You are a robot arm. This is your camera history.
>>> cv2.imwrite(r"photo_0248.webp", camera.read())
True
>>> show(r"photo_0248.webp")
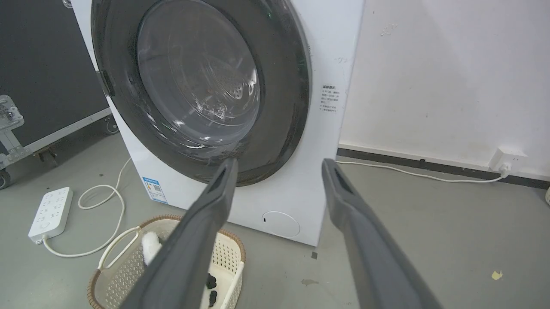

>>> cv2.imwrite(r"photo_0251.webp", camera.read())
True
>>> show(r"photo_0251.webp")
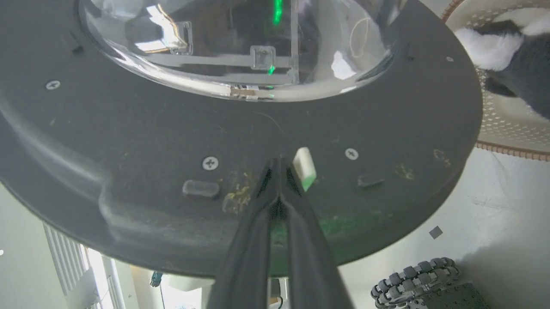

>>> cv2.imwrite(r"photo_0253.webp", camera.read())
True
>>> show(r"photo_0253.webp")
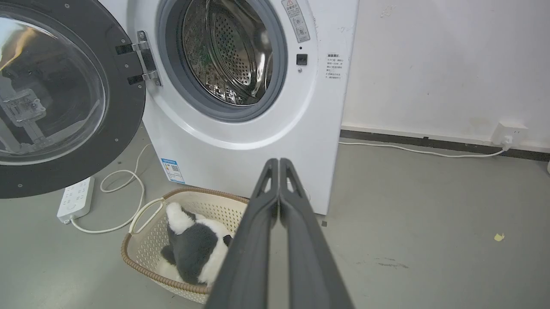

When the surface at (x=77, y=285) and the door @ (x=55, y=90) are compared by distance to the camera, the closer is the door @ (x=55, y=90).
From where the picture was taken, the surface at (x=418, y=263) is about five hundred fifty-two millimetres away.
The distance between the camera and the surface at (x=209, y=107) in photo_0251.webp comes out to one hundred fifty-one millimetres.
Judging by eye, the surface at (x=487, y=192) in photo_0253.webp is seven hundred thirty-one millimetres from the camera.
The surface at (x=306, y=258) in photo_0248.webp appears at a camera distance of six hundred nineteen millimetres.
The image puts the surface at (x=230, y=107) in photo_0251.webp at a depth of one hundred fifty-three millimetres.
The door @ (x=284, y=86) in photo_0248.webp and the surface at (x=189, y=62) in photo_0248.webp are two hundred fifty-eight millimetres apart.
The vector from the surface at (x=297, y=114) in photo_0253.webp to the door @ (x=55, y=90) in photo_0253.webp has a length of five hundred nine millimetres.
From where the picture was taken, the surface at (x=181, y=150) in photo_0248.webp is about five hundred eighteen millimetres away.
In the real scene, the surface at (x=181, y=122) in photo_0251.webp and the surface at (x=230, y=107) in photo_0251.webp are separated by thirty-five millimetres, point to point.
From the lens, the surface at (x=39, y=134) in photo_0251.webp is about one hundred nineteen millimetres away.
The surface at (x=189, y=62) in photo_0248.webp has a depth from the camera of four hundred seventy-one millimetres.
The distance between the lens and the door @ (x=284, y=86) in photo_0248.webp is three hundred forty-five millimetres.
